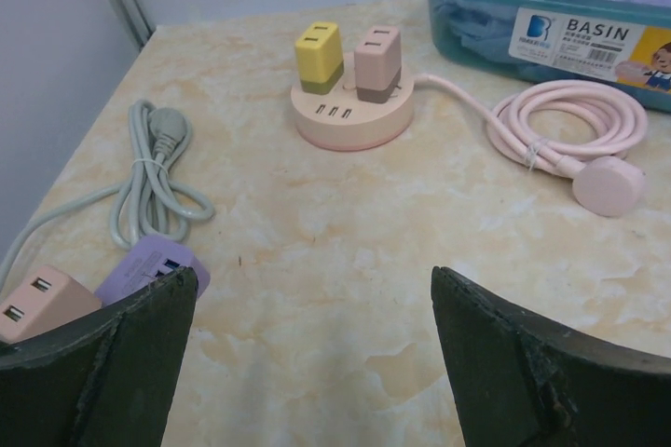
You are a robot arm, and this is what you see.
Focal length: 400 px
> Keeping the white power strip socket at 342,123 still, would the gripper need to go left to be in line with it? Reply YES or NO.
NO
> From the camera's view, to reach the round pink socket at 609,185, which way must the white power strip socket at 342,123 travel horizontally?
right
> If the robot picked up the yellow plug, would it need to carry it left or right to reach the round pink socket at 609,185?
right
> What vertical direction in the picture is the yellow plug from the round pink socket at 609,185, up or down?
up
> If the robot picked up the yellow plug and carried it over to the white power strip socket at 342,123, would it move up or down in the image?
down
